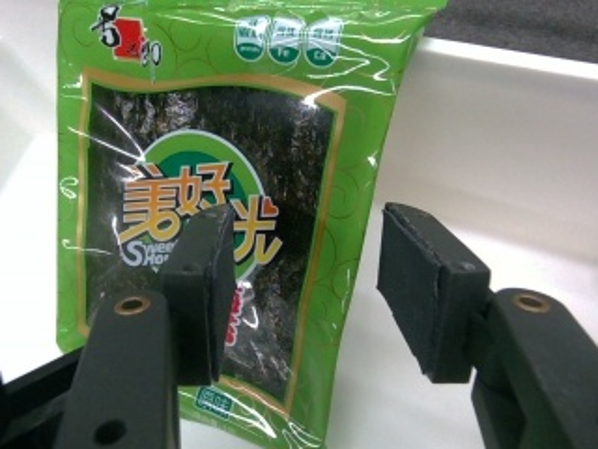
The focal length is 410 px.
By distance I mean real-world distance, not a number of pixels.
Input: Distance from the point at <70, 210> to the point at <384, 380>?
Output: I get 12.6 cm.
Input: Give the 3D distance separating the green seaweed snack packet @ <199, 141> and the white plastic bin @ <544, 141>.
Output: I get 9.8 cm.
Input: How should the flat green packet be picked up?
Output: Gently, without crushing its contents.
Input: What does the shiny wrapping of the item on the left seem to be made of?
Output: It seems to be made of thin, glossy plastic film.
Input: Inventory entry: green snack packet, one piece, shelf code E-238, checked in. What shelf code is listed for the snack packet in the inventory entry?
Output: E-238
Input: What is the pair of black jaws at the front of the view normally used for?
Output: They are used for gripping and picking up objects.
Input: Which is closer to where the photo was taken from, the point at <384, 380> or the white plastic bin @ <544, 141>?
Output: It's the white plastic bin @ <544, 141>.
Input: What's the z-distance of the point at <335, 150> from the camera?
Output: Close to 10.6 cm.
